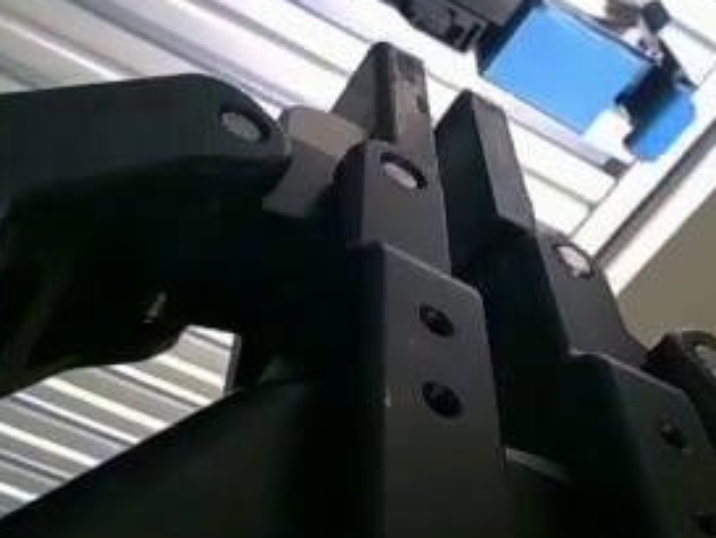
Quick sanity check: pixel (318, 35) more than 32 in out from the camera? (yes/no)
no
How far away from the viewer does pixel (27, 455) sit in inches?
20
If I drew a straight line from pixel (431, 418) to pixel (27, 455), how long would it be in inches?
19
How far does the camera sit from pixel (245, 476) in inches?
3
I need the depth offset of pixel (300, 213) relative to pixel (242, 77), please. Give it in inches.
-11
